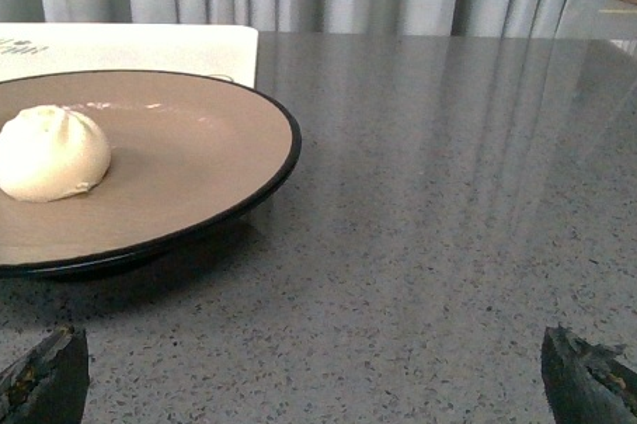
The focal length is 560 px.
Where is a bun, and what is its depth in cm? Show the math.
Position in the image: (49, 152)
Endpoints: (37, 106), (60, 198)
Apparent size = √((60 − 37)² + (198 − 106)²) = 95 px
Physical size ≈ 4.7 cm
Distance from the camera = focal length × physical size / apparent size = 560 × 4.7 / 95 = 27.7 cm
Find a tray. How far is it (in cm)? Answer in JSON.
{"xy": [131, 49], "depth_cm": 58.3}
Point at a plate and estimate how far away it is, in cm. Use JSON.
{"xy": [202, 176], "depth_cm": 29.3}
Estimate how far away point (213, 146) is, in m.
0.310
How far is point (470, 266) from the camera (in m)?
0.262
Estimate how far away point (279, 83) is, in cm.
50.2
